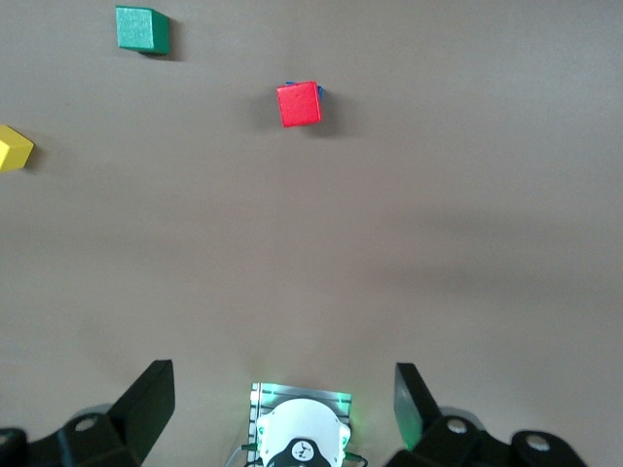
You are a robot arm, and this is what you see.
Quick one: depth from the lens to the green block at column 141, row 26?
The z-distance from the camera to the green block at column 141, row 26 is 49.0 cm.
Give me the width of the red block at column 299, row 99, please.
Width-wise, the red block at column 299, row 99 comes in at 5.1 cm.
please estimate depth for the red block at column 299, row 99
From the lens, the red block at column 299, row 99 is about 47.3 cm away.
